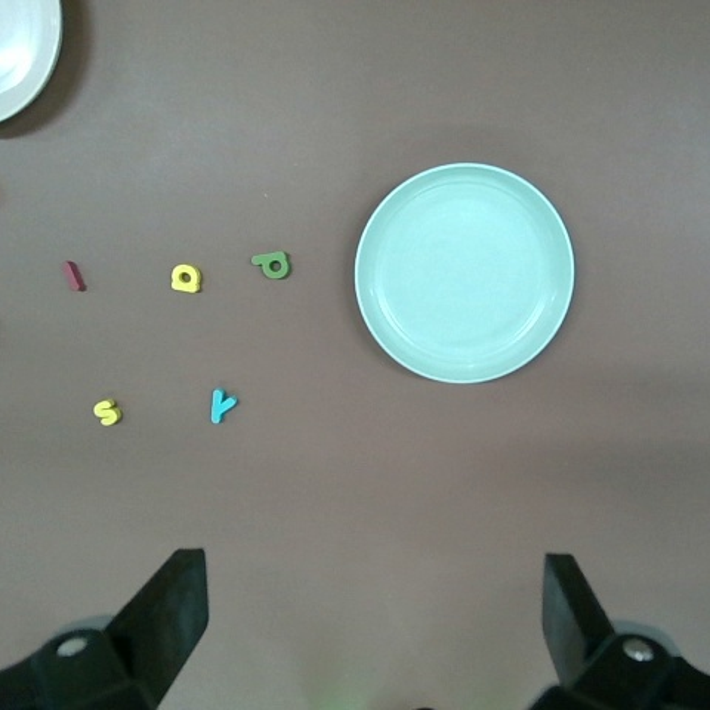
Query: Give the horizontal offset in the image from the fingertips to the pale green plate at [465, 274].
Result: Around 0.059 metres to the right.
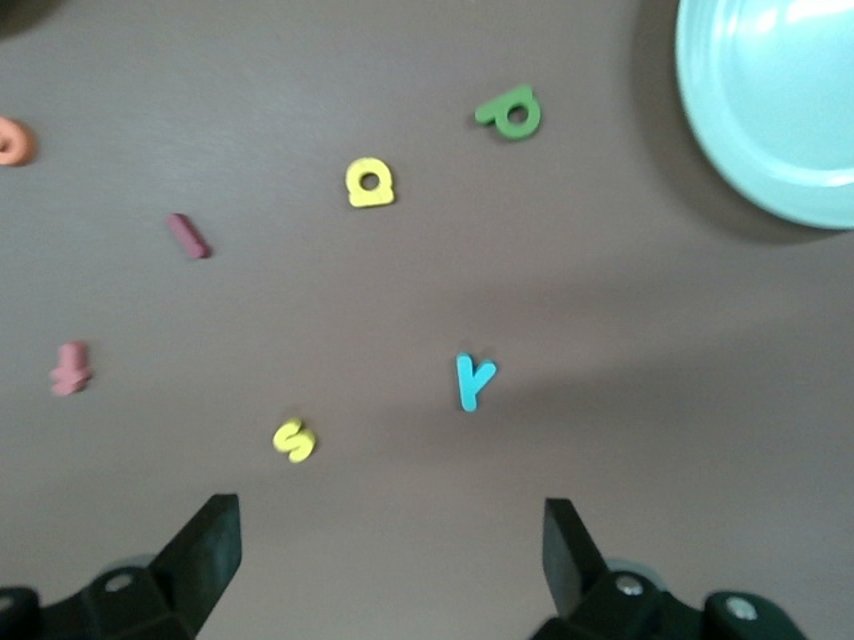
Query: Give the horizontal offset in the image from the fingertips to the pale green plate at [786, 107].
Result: Around 0.202 metres to the right.
